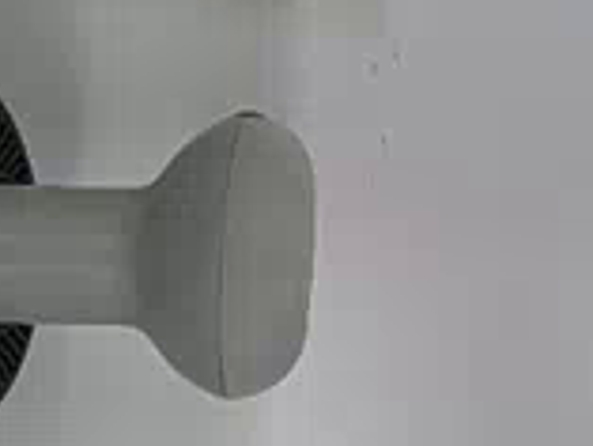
> What distance is pixel x=424, y=17 from the camera at? Measure in inches. Format: JSON
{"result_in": 14.0}
> What's the depth of pixel x=523, y=183 in this frame? Measure in inches. Format: JSON
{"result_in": 15.7}
> Does the camera see pixel x=122, y=387 from a shorter distance than pixel x=345, y=323? Format: JSON
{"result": true}
> Which sits further from the lens, pixel x=383, y=187 or pixel x=92, y=413? Format: JSON
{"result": "pixel x=383, y=187"}
> I'd like the distance from the camera to pixel x=432, y=296. Measure in inches. Format: JSON
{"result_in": 14.7}
